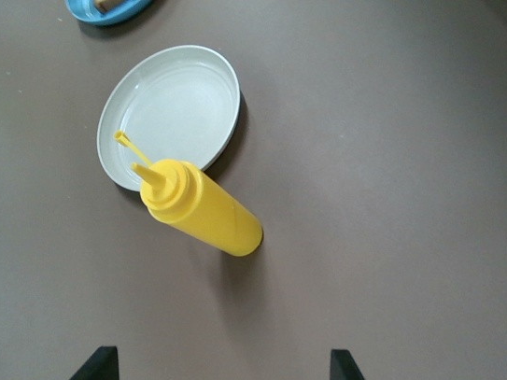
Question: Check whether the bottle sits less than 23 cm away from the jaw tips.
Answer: Yes.

